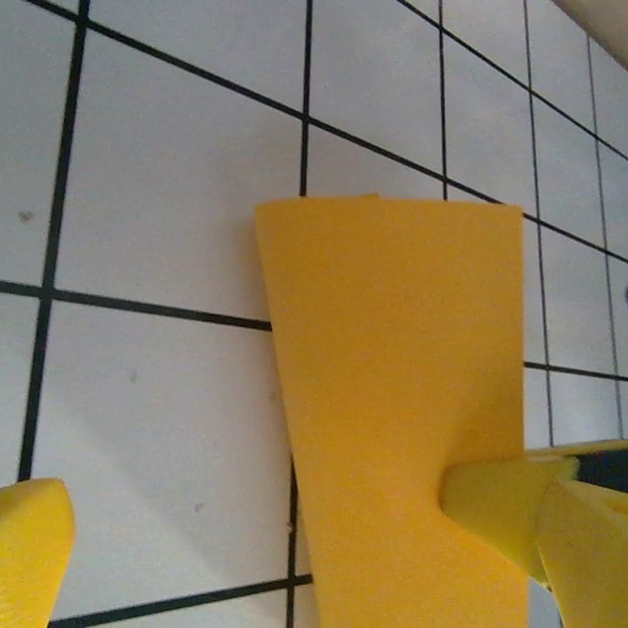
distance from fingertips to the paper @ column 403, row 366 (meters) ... 0.097
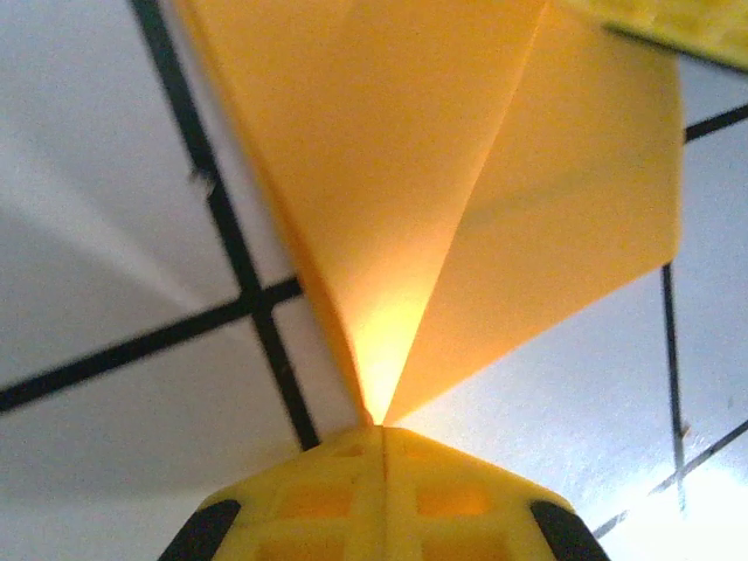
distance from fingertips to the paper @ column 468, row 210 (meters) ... 0.052
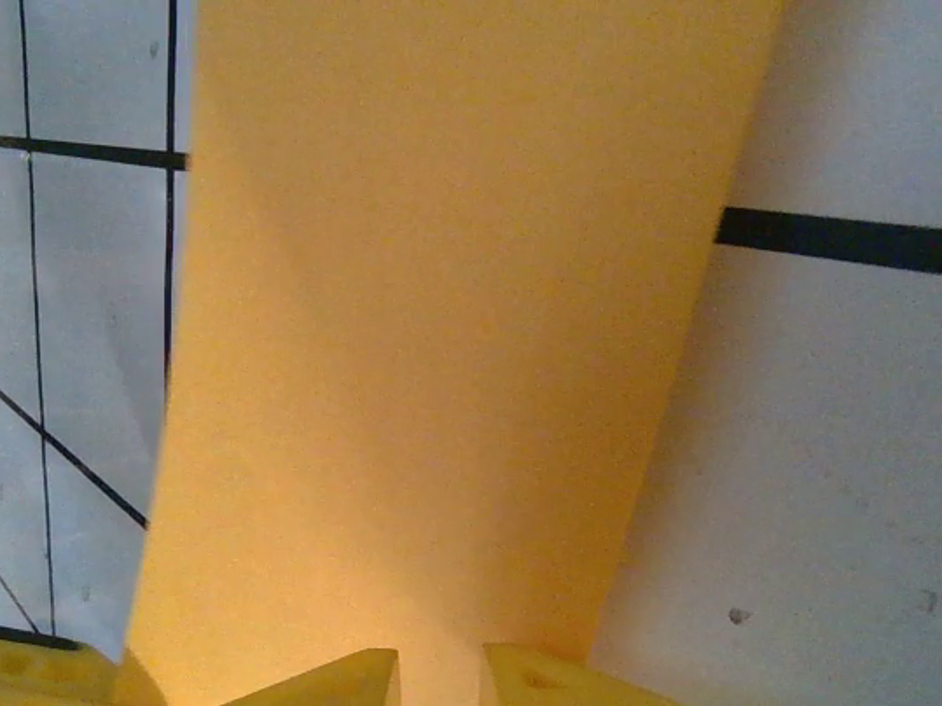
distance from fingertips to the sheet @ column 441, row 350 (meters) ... 0.045
